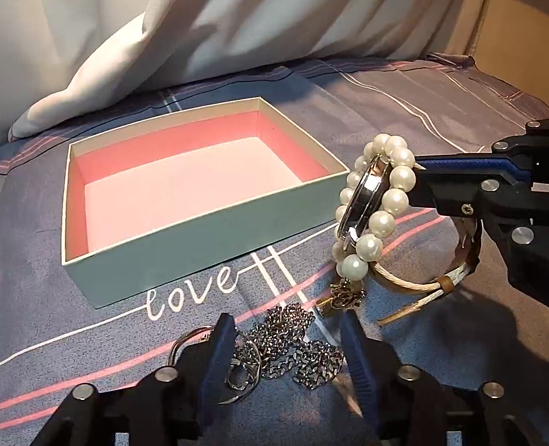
Q1. Give the depth of the teal box @ (211, 249) relative to the camera.
A1. around 19.0 cm

Q2. hey which is further back, point (363, 163) or the white curtain @ (240, 15)
A2. the white curtain @ (240, 15)

Q3. Could you estimate how far point (374, 380) is from the camera?
A3. around 7.1 cm

